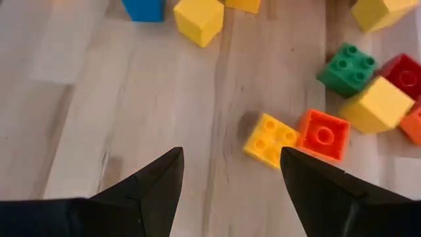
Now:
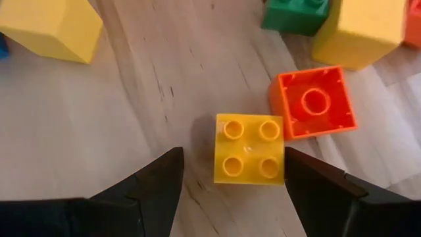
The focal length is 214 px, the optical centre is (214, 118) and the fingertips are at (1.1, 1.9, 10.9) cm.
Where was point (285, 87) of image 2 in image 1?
[310, 118]
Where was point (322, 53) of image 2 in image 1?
[344, 112]
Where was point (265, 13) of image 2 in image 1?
[322, 71]
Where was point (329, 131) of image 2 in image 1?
[323, 154]
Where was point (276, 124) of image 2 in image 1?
[295, 136]
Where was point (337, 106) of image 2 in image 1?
[335, 145]
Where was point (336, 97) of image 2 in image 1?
[337, 139]
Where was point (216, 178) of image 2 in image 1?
[247, 145]
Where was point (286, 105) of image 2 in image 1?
[306, 129]
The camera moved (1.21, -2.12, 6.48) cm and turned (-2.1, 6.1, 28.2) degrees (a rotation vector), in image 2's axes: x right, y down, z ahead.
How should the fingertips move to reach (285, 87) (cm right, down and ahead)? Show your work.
Match in image 1: (310, 118)
Lens distortion: small
Without the rotation = (310, 118) rotated by (2.1, -6.1, -28.2) degrees = (272, 72)
Disparity in y = 72 - 87 = -15 px
Pixels from centre = 72 - 118 = -46 px
Depth = (focal length * move down - pixels from centre * move ahead) / disparity = (214 * (-2.12) - (-46) * 6.48) / (-15) = (-453.68 - (-298.08)) / (-15) = -155.6 / (-15) = 10.4 cm
Right of the camera = (x - centre x) * depth / focal length = (285 - 214) * 10.4 / 214 = 3.5 cm
Down from the camera = (y - centre y) * depth / focal length = (87 - 118) * 10.4 / 214 = -1.5 cm
Offset = (right, down, depth) - fingertips = (3.5, -1.5, 10.4) - (1.1, 1.9, 10.9) = (2.4, -3.4, -0.5) cm
Is that point where the fingertips would close? no
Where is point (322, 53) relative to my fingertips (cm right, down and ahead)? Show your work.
Match in image 1: (344, 112)
Lens distortion: small
Without the rotation = (344, 112) rotated by (2.1, -6.1, -28.2) degrees = (297, 52)
Disparity in x = 297 - 322 = -25 px
Pixels from centre = 297 - 214 = 83 px
Depth = (focal length * move right - pixels from centre * move ahead) / disparity = (214 * 1.21 - 83 * 6.48) / (-25) = (258.94 - 537.84) / (-25) = -278.9 / (-25) = 11.2 cm
Right of the camera = (x - centre x) * depth / focal length = (322 - 214) * 11.2 / 214 = 5.7 cm
Down from the camera = (y - centre y) * depth / focal length = (53 - 118) * 11.2 / 214 = -3.4 cm
Offset = (right, down, depth) - fingertips = (5.7, -3.4, 11.2) - (1.1, 1.9, 10.9) = (4.6, -5.3, 0.3) cm
Is that point where the fingertips would close? no
